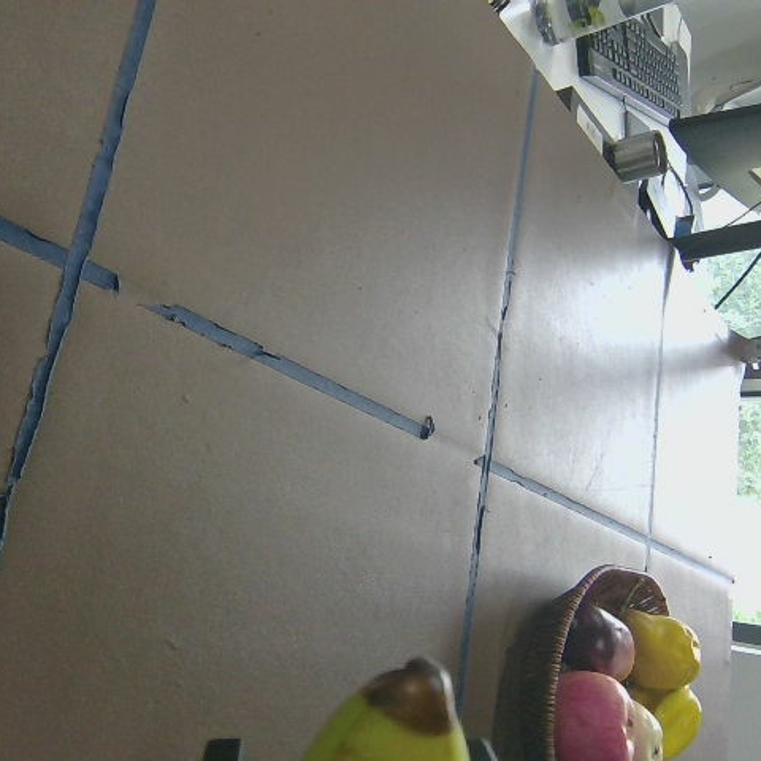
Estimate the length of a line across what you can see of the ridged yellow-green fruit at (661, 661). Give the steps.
Real size ≈ 6.9 cm
Edge pixels: (661, 615), (661, 688)
Size in pixels = 688 - 615 = 73 px
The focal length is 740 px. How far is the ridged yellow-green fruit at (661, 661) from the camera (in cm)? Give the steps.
Depth = focal length · real size / size in pixels = 740 · 6.9 / 73 = 69.9 cm
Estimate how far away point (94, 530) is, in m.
0.344
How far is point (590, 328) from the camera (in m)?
0.786
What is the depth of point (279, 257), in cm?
44.4
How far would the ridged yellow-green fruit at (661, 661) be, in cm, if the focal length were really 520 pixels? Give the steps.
Depth = focal length · real size / size in pixels = 520 · 6.9 / 73 = 49.2 cm
